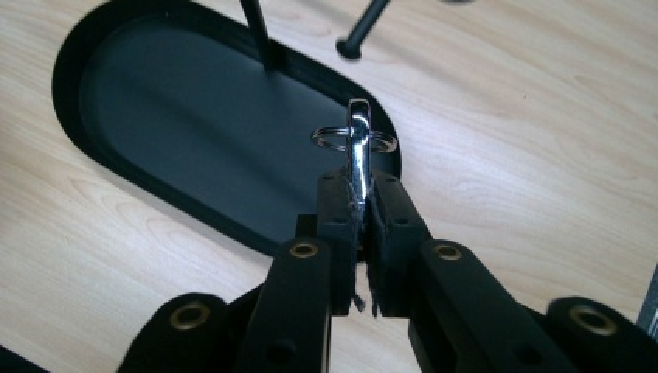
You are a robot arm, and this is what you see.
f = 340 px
**Compute the depth of the surface at (382, 278) in camera coordinates. Use cm.**
around 8.0 centimetres

**Find the distance between the surface at (519, 282) and the camera. Use cm.**
around 27.9 centimetres

**How far from the tray seen at (233, 227) is the surface at (542, 69)? Use cm. Answer 'absent' if you can't see it.**
around 30.7 centimetres

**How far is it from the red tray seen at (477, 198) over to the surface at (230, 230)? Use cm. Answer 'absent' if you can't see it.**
absent

